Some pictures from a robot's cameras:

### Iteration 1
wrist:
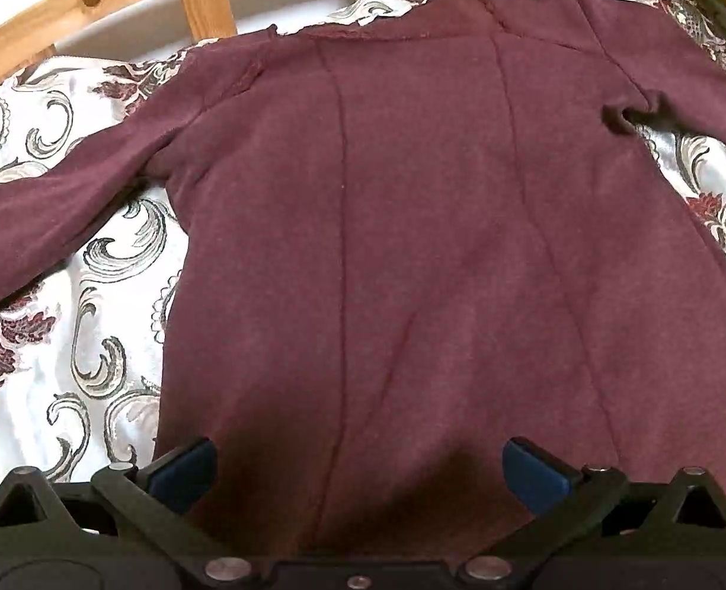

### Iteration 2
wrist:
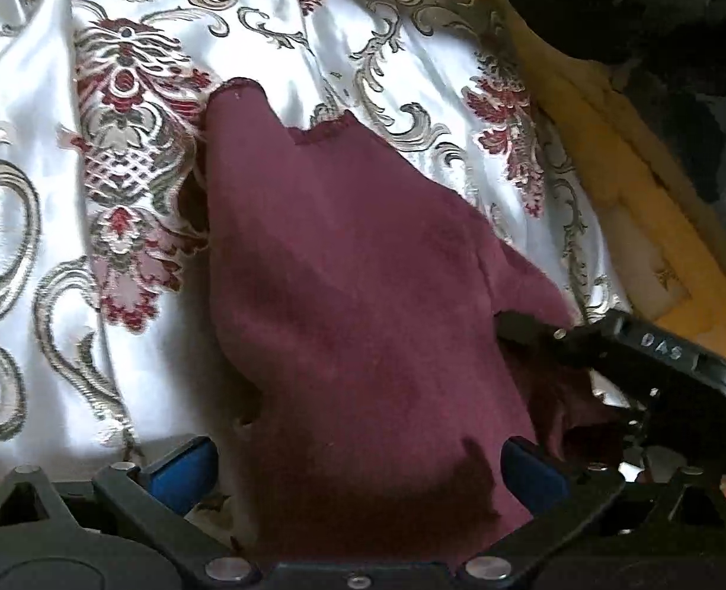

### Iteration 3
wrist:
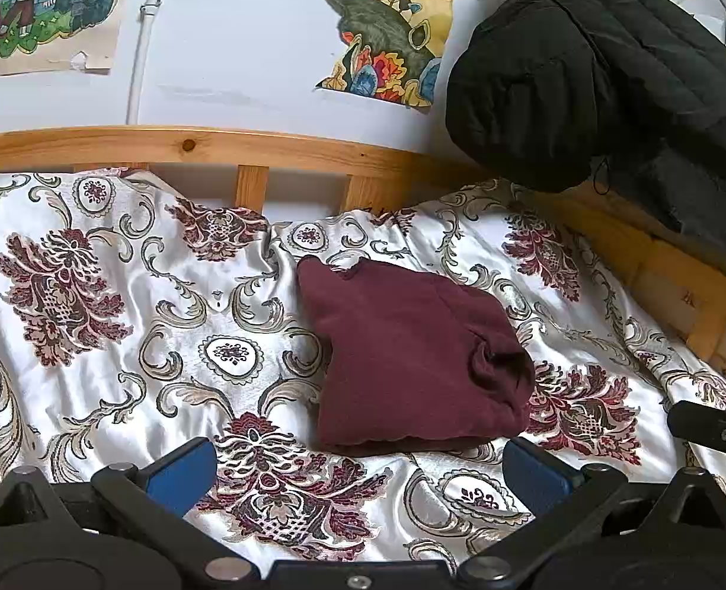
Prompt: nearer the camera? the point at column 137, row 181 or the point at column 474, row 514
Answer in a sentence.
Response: For the point at column 137, row 181 versus the point at column 474, row 514, closer to the camera is the point at column 474, row 514.

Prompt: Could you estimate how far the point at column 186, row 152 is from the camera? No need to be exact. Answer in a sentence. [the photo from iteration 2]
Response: The camera is separated from the point at column 186, row 152 by 20 cm.

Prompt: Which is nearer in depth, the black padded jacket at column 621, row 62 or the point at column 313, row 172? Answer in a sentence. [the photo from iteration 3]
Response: Looking at the black padded jacket at column 621, row 62 and the point at column 313, row 172, what sits nearer the lens is the black padded jacket at column 621, row 62.

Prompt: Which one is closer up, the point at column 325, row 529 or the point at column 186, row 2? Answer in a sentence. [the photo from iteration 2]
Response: Measured from the camera, the closer of the point at column 325, row 529 and the point at column 186, row 2 is the point at column 325, row 529.

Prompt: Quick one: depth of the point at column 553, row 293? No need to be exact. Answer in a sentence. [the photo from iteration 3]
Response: The distance from the camera to the point at column 553, row 293 is 62 cm.

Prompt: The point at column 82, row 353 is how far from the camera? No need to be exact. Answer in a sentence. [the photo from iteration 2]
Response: By my estimate, the point at column 82, row 353 is 13 cm from the camera.

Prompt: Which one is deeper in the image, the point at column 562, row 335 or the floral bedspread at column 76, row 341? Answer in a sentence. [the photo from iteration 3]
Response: Seen from the camera, of the floral bedspread at column 76, row 341 and the point at column 562, row 335 the further one is the point at column 562, row 335.

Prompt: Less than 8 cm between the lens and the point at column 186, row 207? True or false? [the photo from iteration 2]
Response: False.

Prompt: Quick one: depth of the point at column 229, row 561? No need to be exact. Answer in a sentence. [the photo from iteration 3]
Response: In camera coordinates, the point at column 229, row 561 has a depth of 6 cm.

